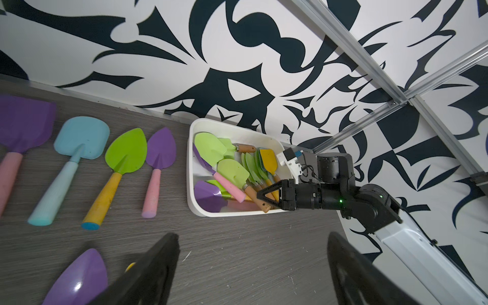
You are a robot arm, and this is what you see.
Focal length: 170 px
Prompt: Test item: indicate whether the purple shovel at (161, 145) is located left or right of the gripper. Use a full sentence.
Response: Relative to the end effector, the purple shovel at (161, 145) falls on the left.

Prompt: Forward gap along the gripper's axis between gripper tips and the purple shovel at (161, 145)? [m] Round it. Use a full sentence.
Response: For the fingertips to be even with the purple shovel at (161, 145), the arm must advance 0.33 metres.

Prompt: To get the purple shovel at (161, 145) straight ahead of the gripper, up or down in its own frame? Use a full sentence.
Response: In gripper coordinates, pointing straight at the purple shovel at (161, 145) requires the gripper to move down.

